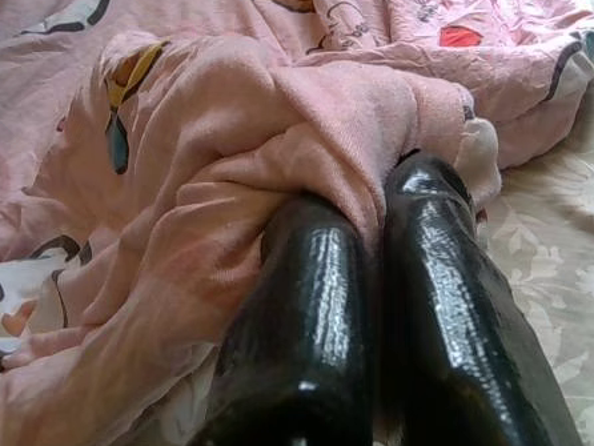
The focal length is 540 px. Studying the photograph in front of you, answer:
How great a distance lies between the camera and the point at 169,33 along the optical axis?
0.62m

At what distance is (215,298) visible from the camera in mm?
97

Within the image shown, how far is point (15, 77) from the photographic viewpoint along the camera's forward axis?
0.55 meters

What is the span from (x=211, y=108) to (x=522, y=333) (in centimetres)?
7.6

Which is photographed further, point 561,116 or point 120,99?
point 561,116

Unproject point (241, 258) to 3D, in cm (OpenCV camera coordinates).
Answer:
(-1.0, 0.6, 9.5)

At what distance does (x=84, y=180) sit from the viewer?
0.37 metres

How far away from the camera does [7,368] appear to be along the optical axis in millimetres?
258

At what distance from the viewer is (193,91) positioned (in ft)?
0.39

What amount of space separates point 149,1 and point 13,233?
377 millimetres

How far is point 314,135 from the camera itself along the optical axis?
0.280ft

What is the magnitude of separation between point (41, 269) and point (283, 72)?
0.31m

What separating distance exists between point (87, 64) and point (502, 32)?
17.98 inches

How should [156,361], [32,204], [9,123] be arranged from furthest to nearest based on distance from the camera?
[9,123] → [32,204] → [156,361]

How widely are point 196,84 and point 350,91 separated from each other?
4.2 cm

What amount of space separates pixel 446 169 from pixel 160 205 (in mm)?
65

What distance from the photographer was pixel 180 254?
10.3 cm

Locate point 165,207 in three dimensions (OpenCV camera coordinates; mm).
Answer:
(-29, -4, 121)

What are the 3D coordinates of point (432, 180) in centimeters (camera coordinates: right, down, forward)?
(2.2, -0.7, 8.3)

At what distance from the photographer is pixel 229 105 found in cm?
10.5

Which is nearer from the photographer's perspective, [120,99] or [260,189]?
[260,189]

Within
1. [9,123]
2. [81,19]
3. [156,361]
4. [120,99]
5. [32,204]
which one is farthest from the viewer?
[81,19]

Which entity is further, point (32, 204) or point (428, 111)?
point (32, 204)
